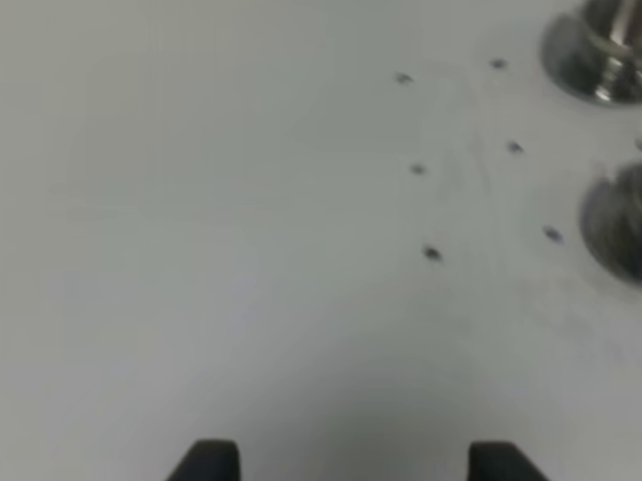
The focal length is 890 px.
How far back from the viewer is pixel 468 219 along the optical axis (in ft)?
1.73

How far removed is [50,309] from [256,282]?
4.44 inches

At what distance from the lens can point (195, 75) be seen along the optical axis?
59.6 cm

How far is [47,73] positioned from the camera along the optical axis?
598mm

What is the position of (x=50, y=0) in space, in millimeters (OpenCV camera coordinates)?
(-190, -169, 640)

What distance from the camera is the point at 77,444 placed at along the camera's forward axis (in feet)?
1.48

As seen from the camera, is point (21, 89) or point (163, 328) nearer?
point (163, 328)

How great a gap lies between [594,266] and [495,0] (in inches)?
8.90

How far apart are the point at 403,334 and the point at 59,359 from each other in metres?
0.18

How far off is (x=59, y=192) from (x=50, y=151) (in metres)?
0.03

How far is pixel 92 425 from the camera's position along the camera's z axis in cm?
45.5

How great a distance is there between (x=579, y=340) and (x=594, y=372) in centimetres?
2.0

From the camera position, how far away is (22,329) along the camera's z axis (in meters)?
0.49

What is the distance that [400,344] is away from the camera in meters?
0.48

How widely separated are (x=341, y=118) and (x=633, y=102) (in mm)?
187

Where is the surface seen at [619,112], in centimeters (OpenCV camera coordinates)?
(18.9, -8.1, 57.3)

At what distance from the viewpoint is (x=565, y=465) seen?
0.44 m

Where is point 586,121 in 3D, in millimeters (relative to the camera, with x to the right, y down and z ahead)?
(168, -75, 569)

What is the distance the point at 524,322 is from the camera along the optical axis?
487mm

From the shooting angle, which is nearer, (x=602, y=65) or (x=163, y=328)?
(x=163, y=328)

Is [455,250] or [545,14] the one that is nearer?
[455,250]
